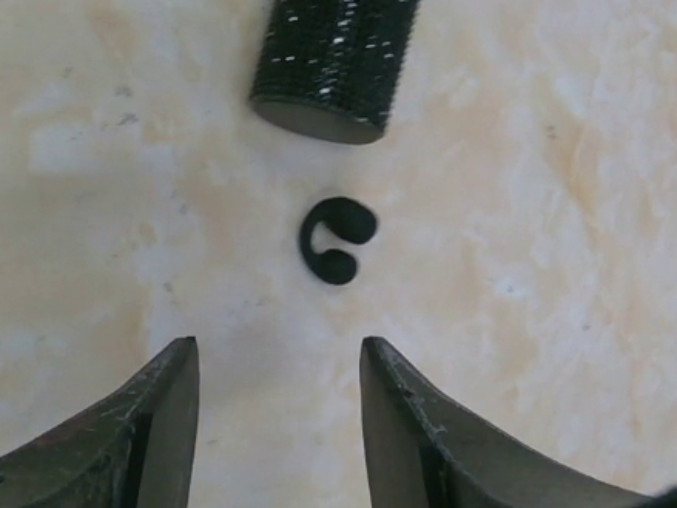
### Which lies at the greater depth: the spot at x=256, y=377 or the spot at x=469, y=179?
the spot at x=469, y=179

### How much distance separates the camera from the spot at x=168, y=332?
185 mm

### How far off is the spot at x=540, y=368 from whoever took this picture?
281 mm

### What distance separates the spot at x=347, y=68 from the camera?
173 mm

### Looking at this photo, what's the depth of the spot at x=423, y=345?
241 mm

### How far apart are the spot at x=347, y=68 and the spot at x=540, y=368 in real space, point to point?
165 mm

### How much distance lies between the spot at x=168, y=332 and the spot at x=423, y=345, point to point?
97 mm

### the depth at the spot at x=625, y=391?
320 mm

